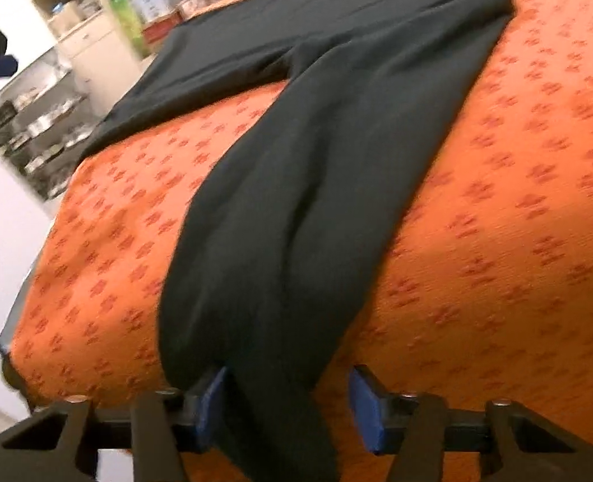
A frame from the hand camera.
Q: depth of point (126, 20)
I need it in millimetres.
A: 2297
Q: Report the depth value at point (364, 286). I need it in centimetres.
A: 15.6
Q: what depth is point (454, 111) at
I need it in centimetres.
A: 19.5
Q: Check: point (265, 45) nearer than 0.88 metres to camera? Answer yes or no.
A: yes
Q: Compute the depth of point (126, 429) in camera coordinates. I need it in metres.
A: 0.083
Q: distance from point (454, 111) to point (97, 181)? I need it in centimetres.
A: 25.6
